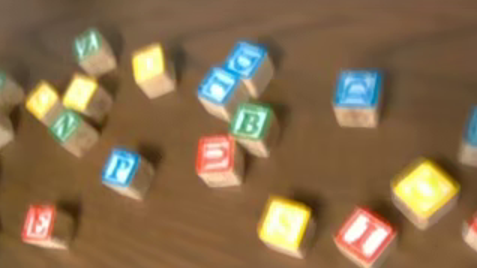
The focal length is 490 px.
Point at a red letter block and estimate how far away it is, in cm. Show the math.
Location: (365, 237)
Opposite edges: (349, 260), (380, 216)
Apparent size = √((380 − 349)² + (260 − 216)²) = 54 px
True size ≈ 3.7 cm
Depth = focal length × true size / apparent size = 490 × 3.7 / 54 = 33.6 cm
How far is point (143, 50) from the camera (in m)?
0.50
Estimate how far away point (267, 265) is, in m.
0.38
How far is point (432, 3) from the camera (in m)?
0.41
